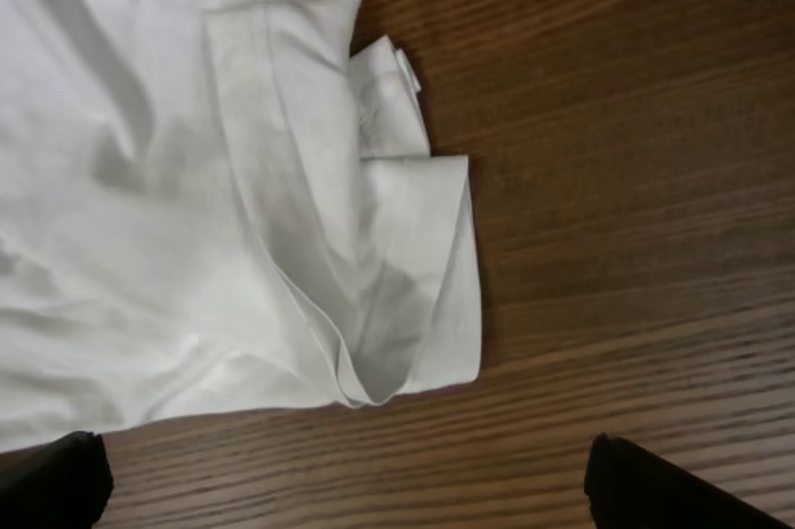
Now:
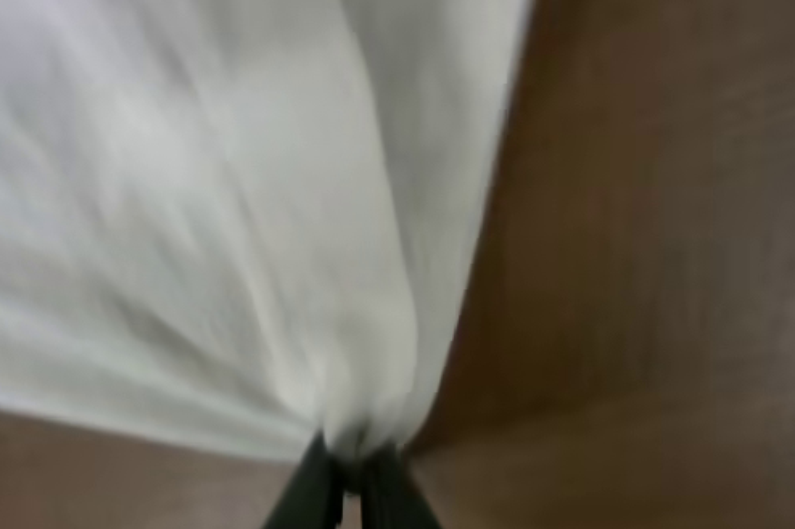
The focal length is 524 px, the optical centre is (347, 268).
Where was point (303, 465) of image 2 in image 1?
on the gripper
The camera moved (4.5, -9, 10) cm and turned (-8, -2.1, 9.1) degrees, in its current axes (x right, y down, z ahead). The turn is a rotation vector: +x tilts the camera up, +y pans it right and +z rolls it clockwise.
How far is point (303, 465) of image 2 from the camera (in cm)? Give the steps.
In image 1: it moves with the camera, so can't triangulate
Estimated depth ≈ 7.8 cm
